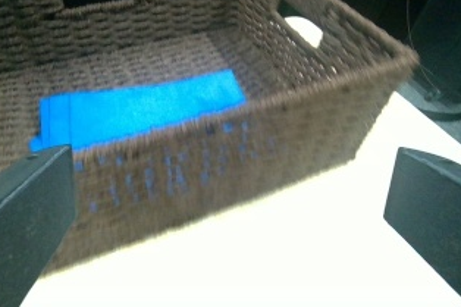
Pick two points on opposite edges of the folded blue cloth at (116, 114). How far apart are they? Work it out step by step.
Real size ≈ 20.4 cm
Edge pixels: (41, 126), (245, 96)
Apparent size = √((245 − 41)² + (126 − 96)²) = 206 px
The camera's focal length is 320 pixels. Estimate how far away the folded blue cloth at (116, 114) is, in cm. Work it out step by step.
Distance from the camera = focal length × real size ÷ apparent size = 320 × 20.4 ÷ 206 = 31.7 cm
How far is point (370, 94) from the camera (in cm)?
23.8
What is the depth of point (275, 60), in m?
0.395
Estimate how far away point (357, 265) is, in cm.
25.5
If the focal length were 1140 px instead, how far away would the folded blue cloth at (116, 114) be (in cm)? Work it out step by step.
Distance from the camera = focal length × real size ÷ apparent size = 1140 × 20.4 ÷ 206 = 112.9 cm
